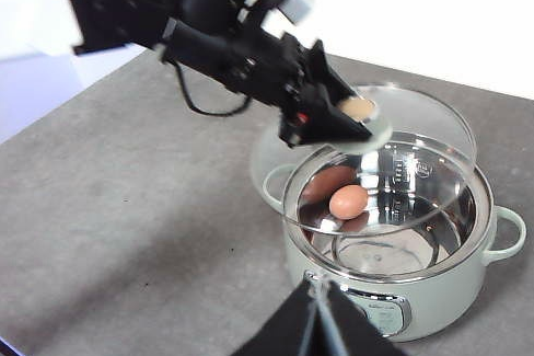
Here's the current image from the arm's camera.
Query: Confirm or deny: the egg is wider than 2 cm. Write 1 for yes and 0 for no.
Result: 1
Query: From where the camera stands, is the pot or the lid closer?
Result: The pot.
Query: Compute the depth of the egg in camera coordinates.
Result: 63.1 cm.
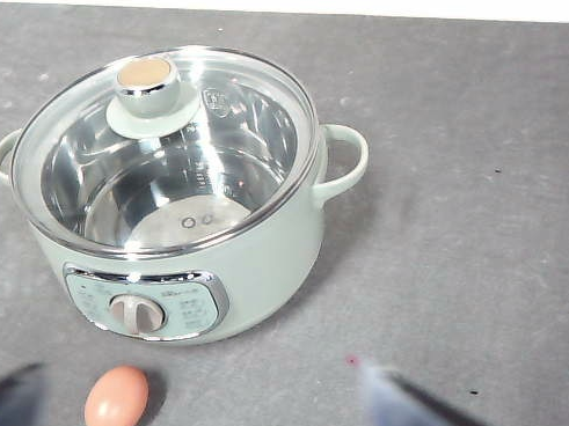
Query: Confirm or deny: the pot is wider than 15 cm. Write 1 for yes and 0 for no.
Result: 1
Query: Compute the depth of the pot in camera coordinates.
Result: 34.5 cm.
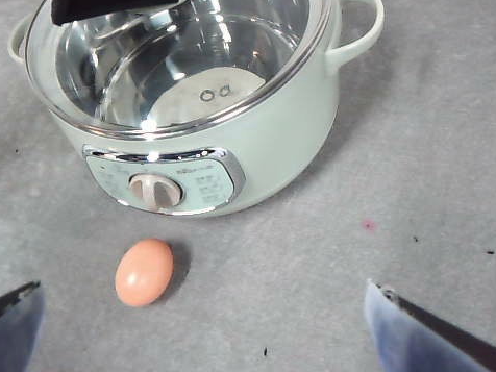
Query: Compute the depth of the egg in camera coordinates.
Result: 37.1 cm.
